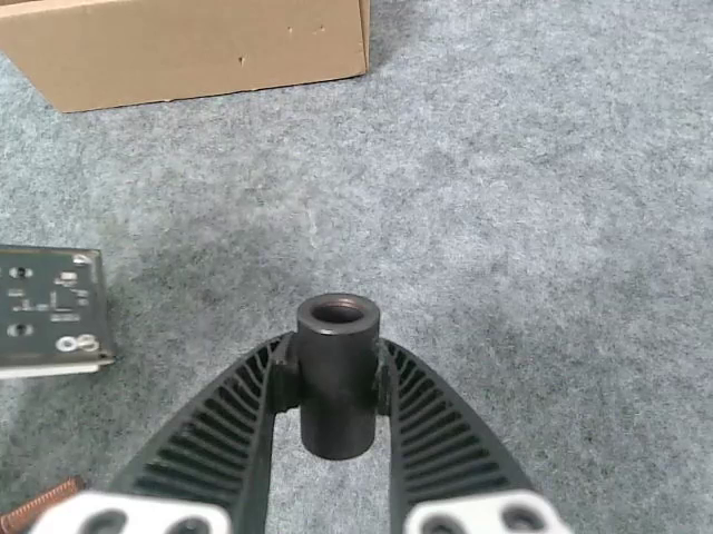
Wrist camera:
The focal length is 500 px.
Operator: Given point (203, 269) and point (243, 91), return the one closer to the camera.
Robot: Point (203, 269)
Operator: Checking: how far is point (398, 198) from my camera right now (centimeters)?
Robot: About 25.5 cm
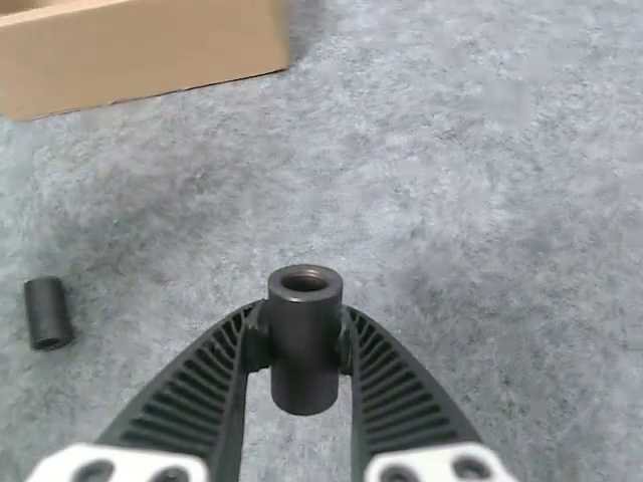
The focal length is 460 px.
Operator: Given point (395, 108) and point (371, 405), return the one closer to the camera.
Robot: Point (371, 405)
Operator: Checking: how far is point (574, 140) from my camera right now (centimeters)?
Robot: About 25.0 cm
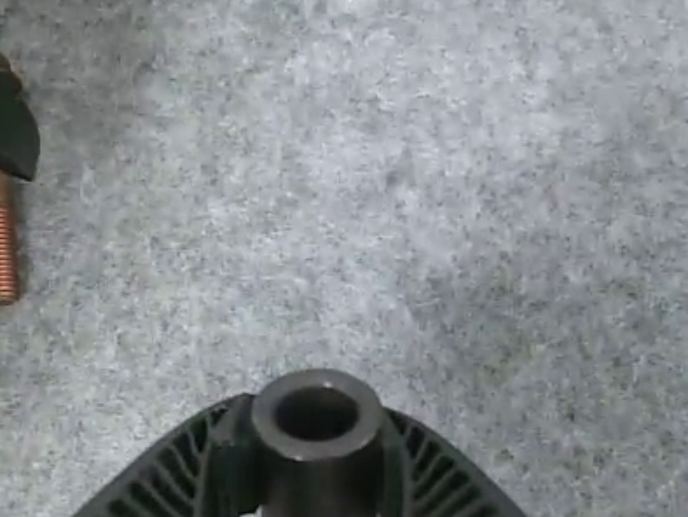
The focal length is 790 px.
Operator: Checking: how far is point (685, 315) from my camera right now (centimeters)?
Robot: About 20.9 cm
